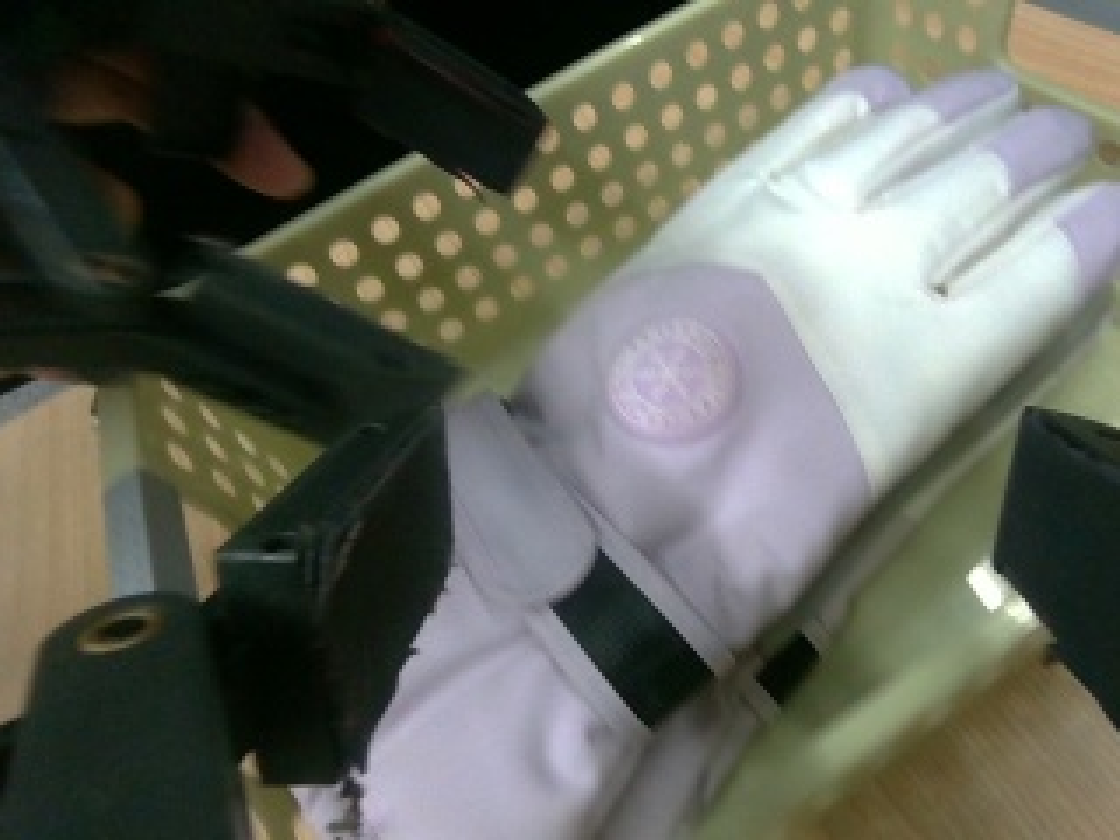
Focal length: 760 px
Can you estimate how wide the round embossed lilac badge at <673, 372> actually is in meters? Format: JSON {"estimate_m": 0.028}
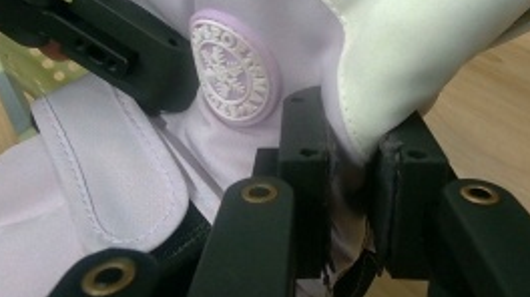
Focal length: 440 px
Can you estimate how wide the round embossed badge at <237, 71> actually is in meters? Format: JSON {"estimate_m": 0.018}
